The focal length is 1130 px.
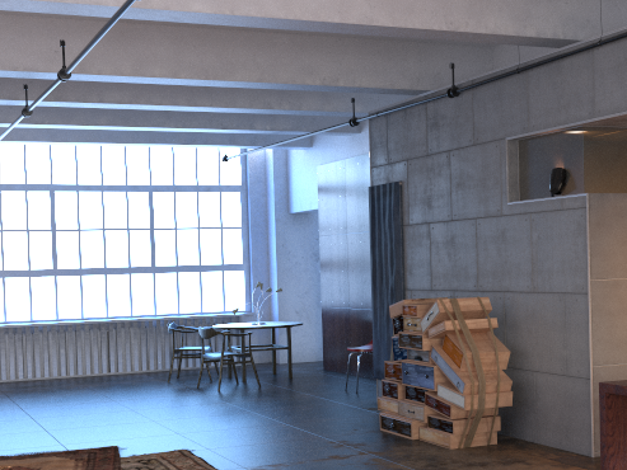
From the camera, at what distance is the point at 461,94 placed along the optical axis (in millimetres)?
10925

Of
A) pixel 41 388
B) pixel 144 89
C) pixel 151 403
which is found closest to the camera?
pixel 144 89

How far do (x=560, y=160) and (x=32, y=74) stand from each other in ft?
16.2

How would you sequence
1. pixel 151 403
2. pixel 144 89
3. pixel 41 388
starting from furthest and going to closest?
pixel 41 388 > pixel 151 403 > pixel 144 89

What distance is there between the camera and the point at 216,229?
19.0 m

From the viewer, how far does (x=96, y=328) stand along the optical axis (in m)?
17.9

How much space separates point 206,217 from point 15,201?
117 inches

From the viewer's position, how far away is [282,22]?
8687mm

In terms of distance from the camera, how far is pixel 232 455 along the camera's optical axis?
9.78 m

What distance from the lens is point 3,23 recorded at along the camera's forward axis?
10655 mm

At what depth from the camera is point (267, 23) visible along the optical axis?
872 cm

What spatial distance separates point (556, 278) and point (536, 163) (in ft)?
3.67

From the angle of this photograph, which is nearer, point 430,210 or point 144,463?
point 144,463

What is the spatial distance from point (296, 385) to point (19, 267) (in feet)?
17.2

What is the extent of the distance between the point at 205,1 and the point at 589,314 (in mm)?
3813

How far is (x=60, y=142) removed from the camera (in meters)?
16.6

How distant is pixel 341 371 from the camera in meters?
16.8

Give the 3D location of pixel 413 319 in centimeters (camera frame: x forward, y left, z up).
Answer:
(1024, -92, -77)

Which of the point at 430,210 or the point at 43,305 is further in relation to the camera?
the point at 43,305

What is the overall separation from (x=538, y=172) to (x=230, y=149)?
32.7 ft

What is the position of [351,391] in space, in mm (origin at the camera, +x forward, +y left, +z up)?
(14259, -485, -1997)

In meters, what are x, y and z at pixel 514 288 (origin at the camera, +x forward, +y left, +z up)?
(10.01, -1.81, -0.48)
